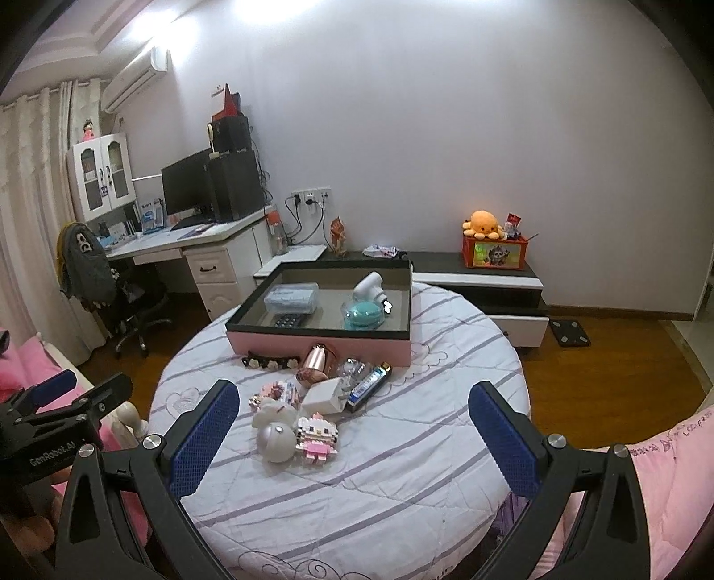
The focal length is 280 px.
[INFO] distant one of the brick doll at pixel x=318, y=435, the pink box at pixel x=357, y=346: The pink box
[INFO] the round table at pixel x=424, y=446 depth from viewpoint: 10.1 inches
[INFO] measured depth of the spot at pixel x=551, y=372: 43.8 inches
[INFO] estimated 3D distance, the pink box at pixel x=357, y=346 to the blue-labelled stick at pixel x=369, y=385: 2.3 inches
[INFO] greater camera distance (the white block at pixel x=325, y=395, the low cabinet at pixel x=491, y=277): The low cabinet
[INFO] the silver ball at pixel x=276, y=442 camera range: 9.6 inches
